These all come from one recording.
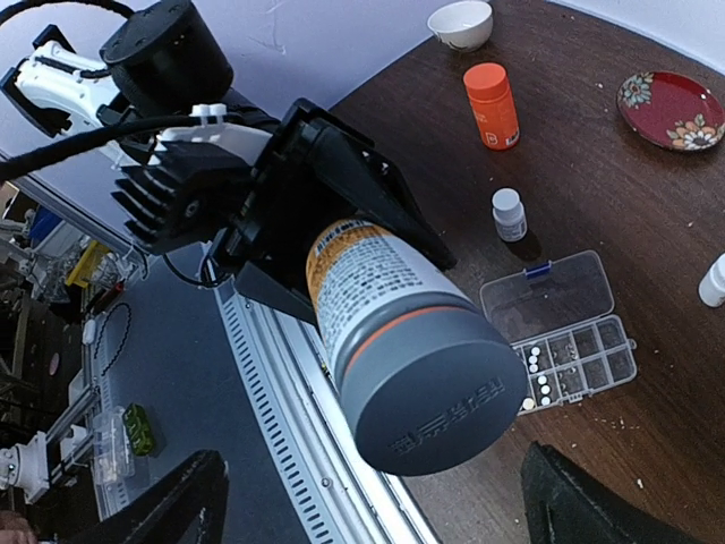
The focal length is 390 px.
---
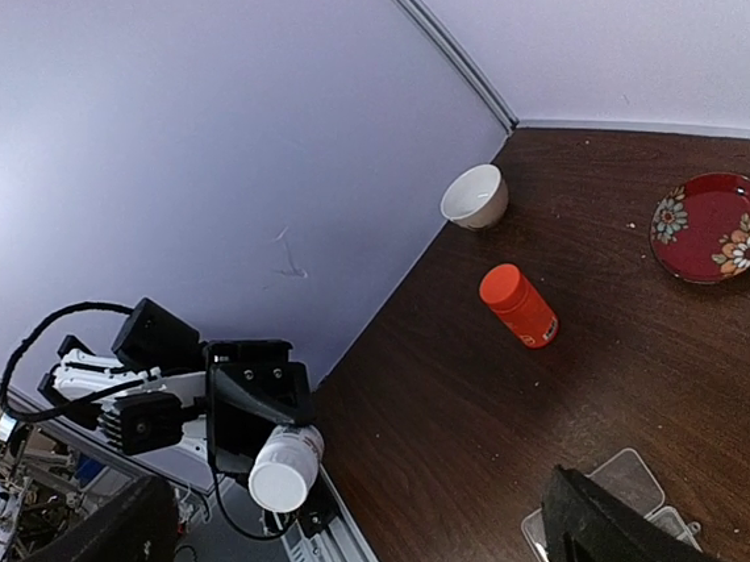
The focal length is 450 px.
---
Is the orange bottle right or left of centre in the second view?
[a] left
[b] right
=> b
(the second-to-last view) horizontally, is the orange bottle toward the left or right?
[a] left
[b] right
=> b
